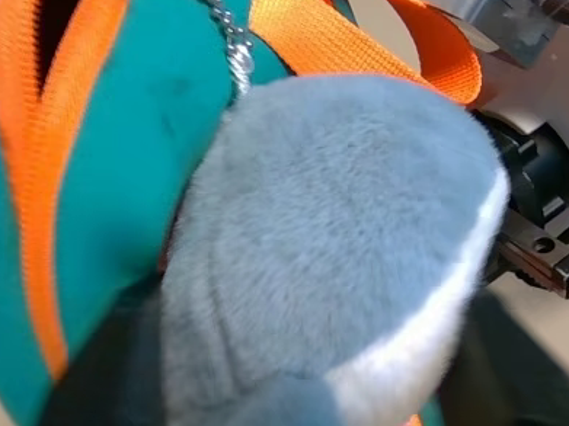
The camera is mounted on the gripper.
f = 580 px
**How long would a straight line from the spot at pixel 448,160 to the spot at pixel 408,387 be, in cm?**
My estimate is 4.1 centimetres.

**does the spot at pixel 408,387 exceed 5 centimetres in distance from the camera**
Yes.

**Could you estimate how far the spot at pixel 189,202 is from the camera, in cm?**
It's 11.7 centimetres away.

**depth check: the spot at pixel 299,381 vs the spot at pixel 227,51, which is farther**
The spot at pixel 227,51 is further.

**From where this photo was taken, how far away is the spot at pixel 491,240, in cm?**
It's 10.4 centimetres away.

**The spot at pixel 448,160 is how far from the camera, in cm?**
Its depth is about 10.6 centimetres.

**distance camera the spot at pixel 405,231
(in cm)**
The depth is 9.8 centimetres.

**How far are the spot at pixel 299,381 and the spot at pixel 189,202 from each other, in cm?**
Estimated: 4.6 centimetres.

